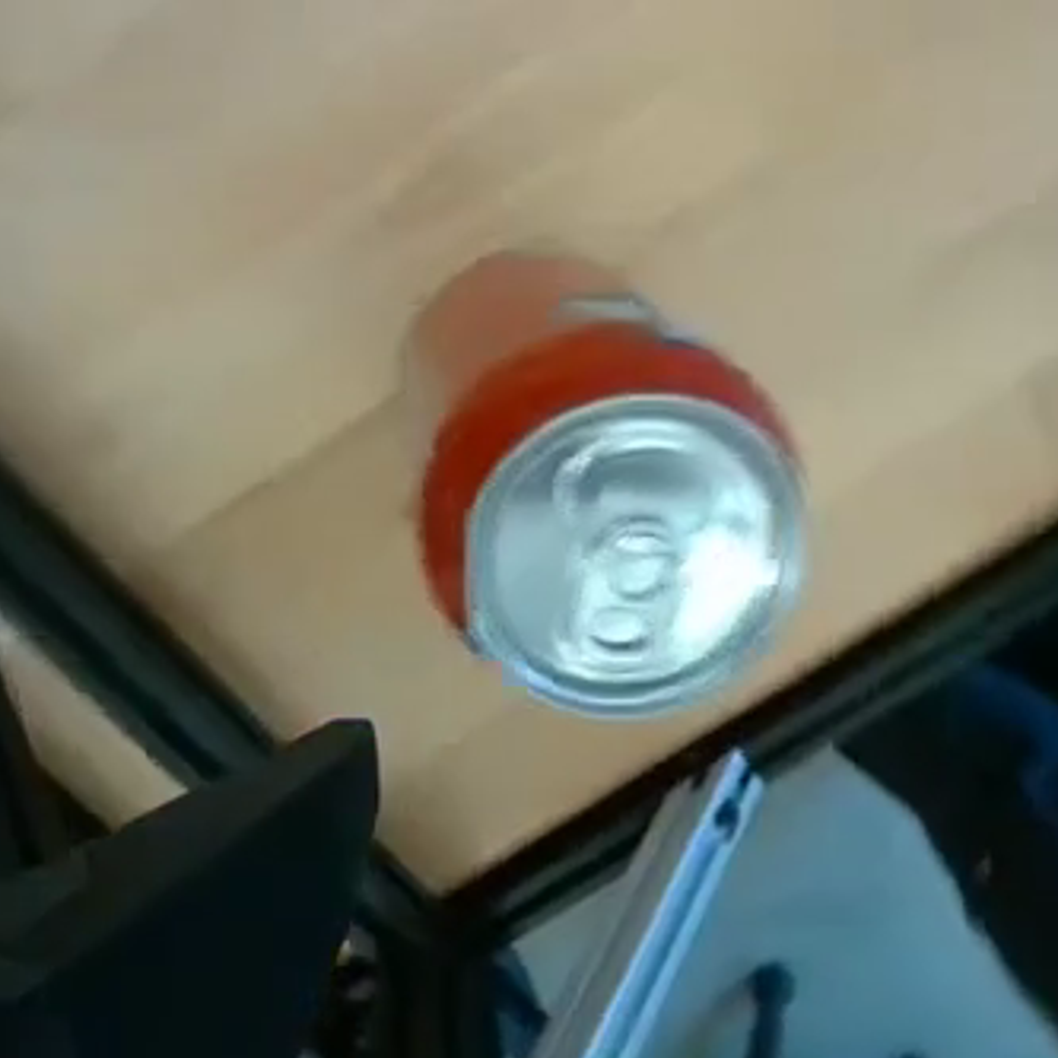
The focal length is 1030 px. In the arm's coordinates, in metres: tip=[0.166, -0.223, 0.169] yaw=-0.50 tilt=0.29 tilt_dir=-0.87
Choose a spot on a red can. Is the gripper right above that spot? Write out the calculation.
Red can: pixel (605, 522)
Going straight down, the gripper lands at: (606, 553)
Error right in the image ≈ 0.001 m
Error up in the image ≈ 0.005 m
Image right, in the arm's axes = (cos(yaw), sin(yaw)) = (cos(-0.50), sin(-0.50)) = (0.878, -0.479)
Image up, in the arm's axes = (-sin(yaw), cos(yaw)) = (0.479, 0.878)
Move = error right × image right + error up × image up = 0.001 × (0.878, -0.479) + 0.005 × (0.479, 0.878) = (0.003, 0.004) m
Target = tip + move = (0.166, -0.223) + (0.003, 0.004) = (0.169, -0.219) m
Distance to move = √(0.003² + 0.004²) = 0.005 m
Lined up (within 0.02 m)? 0.005 < 0.02, so yes
